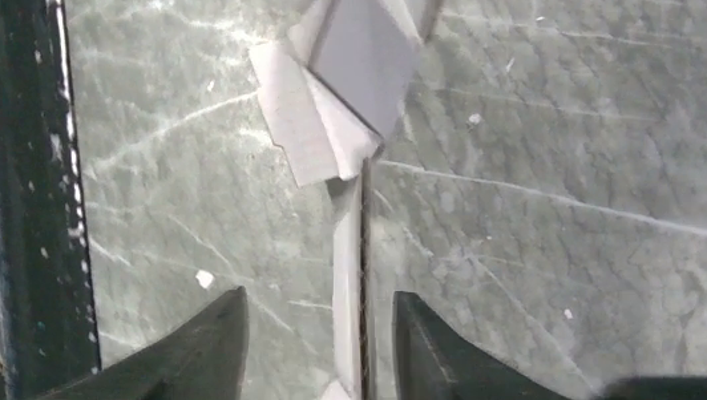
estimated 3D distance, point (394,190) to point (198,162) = 10.9 centimeters.
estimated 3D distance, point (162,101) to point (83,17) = 7.7 centimeters.
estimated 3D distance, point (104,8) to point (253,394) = 23.5 centimeters.
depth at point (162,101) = 32.2 centimeters.
